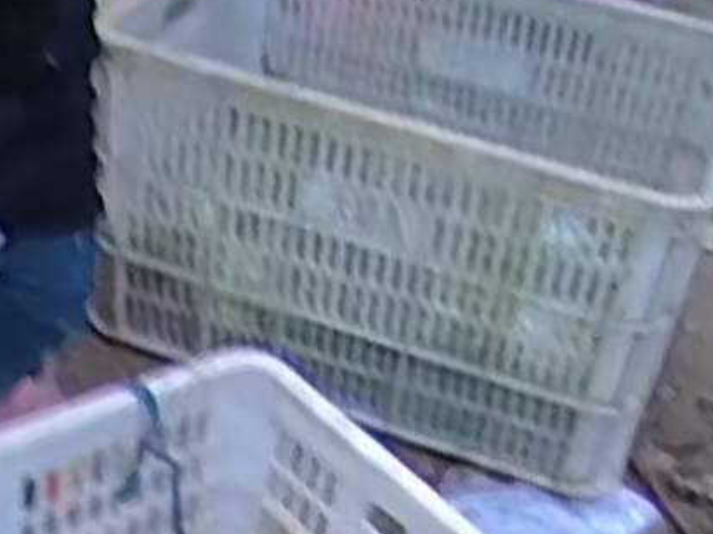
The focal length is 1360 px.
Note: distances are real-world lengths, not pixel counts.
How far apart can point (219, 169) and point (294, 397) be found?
1.109 ft

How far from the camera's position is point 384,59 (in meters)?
1.67

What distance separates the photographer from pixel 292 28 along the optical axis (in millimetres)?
1673

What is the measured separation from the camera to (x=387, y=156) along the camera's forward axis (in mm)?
1268

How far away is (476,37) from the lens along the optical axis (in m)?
1.63

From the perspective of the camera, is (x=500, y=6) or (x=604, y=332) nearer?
(x=604, y=332)

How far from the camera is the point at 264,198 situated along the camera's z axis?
1326 mm

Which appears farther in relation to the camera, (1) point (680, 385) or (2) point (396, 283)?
(1) point (680, 385)

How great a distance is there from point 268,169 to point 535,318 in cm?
29.1

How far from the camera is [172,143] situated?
1.33 m

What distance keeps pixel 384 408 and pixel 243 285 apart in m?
0.19

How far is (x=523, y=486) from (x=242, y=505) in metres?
0.35

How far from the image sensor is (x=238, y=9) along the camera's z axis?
1568 mm

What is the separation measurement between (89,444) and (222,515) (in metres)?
0.19

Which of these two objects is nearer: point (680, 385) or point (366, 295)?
point (366, 295)

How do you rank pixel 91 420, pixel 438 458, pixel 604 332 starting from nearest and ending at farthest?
pixel 91 420 < pixel 604 332 < pixel 438 458

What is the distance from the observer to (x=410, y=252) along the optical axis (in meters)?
1.31

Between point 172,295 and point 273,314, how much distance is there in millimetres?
115

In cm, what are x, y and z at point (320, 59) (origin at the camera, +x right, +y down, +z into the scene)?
(-4.5, -25.2, 168.4)

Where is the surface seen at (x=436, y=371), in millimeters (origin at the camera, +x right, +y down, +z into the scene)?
(80, 105, 1360)

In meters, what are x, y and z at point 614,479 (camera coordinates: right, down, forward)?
(0.260, 0.214, 1.366)

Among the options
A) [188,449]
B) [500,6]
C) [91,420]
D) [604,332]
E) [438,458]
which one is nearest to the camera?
[91,420]

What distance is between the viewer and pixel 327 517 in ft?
3.54
